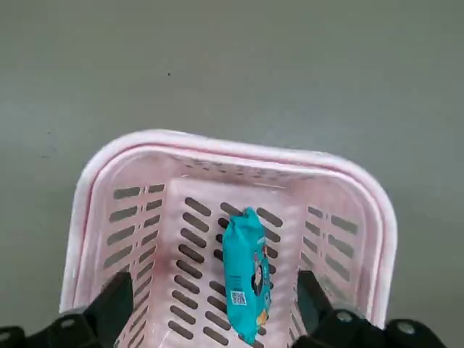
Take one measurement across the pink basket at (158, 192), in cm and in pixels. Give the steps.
Real size: about 19.6 cm
Opposite edges: (70, 229), (391, 271)
Apparent size = sqrt((391 - 70)^2 + (271 - 229)^2) = 324 px
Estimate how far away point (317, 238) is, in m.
0.26
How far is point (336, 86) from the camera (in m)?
0.32
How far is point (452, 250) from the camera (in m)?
0.32
